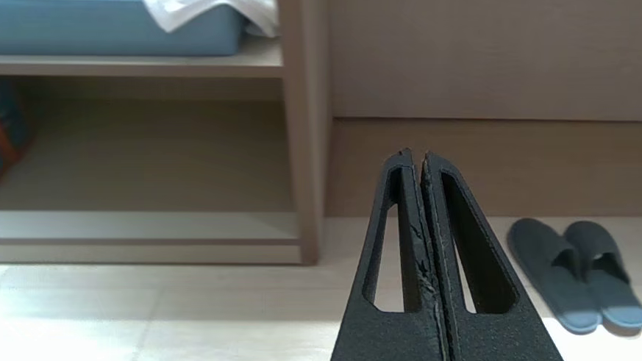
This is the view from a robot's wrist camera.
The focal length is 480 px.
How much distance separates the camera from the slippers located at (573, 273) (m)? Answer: 0.856 meters
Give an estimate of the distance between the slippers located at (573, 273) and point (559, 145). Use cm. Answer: 44.8 centimeters
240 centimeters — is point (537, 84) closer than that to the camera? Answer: yes
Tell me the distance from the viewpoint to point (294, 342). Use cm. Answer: 82.2 centimeters
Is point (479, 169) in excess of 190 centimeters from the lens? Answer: no
